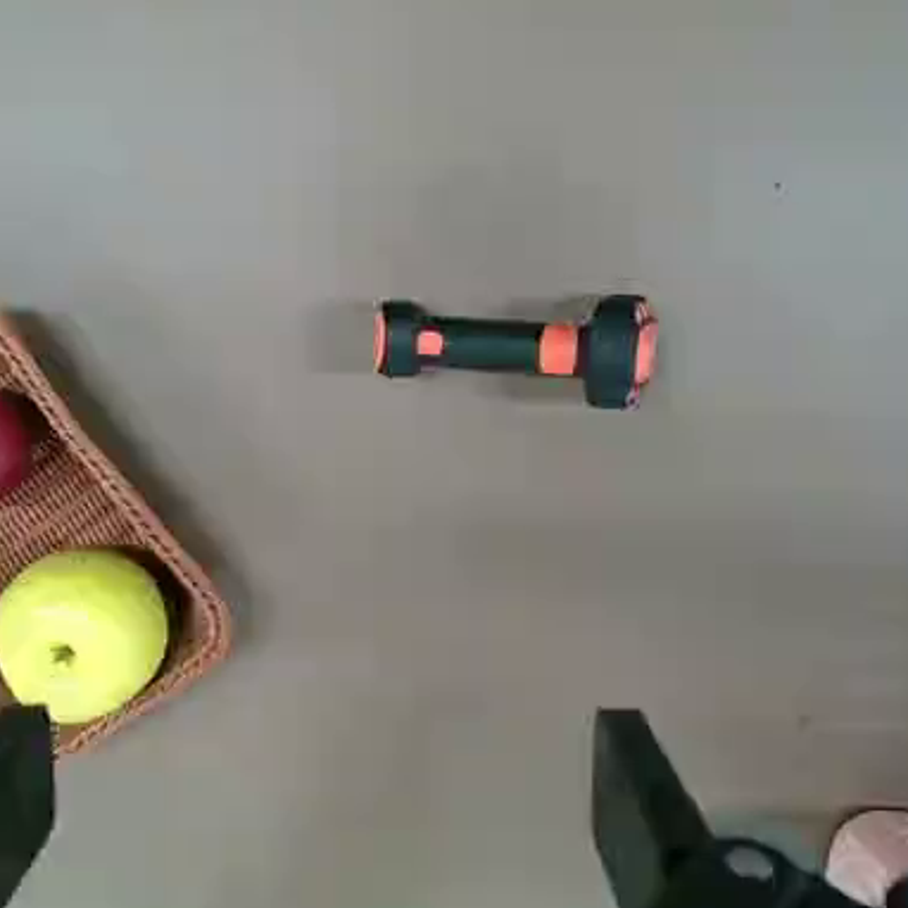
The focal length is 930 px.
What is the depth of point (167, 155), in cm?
62.4
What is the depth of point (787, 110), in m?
0.621
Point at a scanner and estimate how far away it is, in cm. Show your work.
Pixel: (514, 343)
Edge pixels: (374, 352), (654, 352)
Size in pixels = 654 - 374 = 280 px
Actual size ≈ 17.3 cm
Distance from the camera = focal length * actual size / size in pixels = 930 * 17.3 / 280 = 57.5 cm
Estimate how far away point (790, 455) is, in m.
0.661
